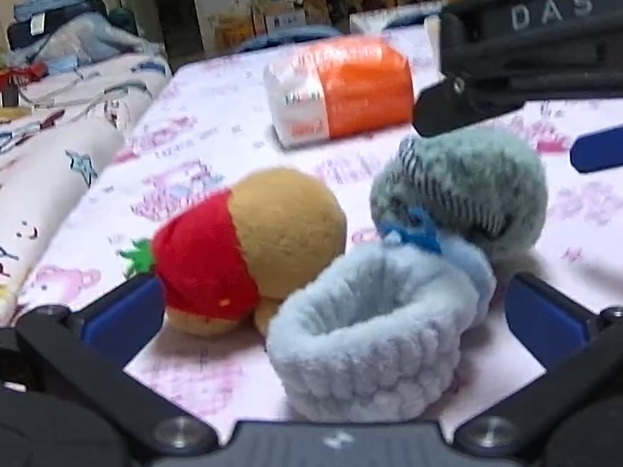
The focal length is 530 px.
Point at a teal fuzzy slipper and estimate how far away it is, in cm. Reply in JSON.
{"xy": [461, 189], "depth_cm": 16.7}
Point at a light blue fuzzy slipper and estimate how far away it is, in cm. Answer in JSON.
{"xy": [376, 337], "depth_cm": 13.5}
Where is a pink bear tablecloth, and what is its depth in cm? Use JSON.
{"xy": [214, 140], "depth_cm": 42.5}
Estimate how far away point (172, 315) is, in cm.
18.4
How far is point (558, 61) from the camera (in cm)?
9.3
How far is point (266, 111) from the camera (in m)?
0.48
